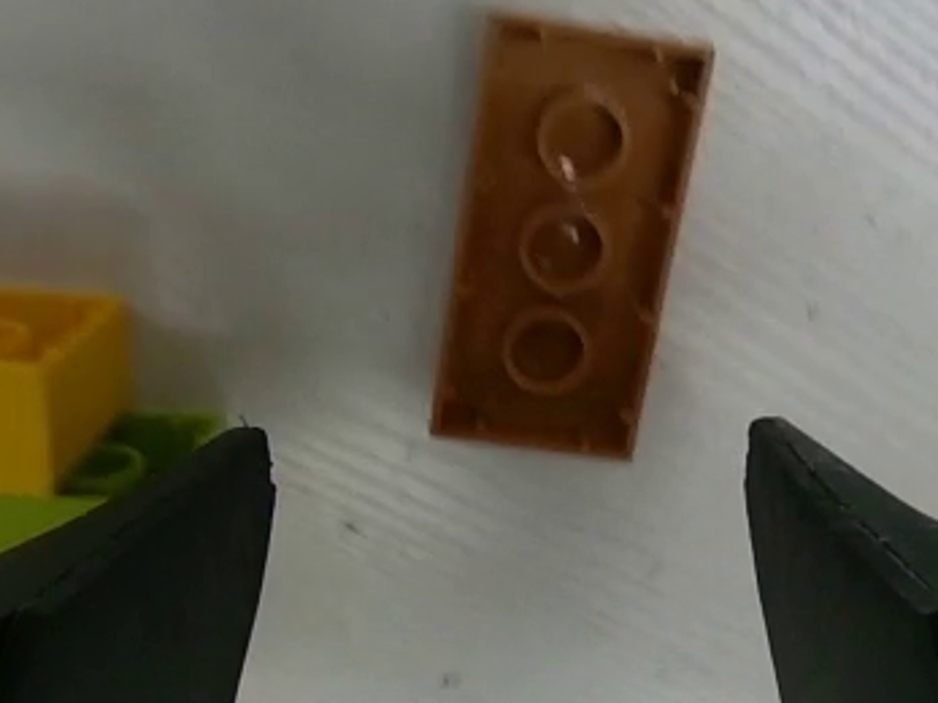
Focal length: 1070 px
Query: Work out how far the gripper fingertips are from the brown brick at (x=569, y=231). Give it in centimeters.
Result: Around 3.6 centimeters
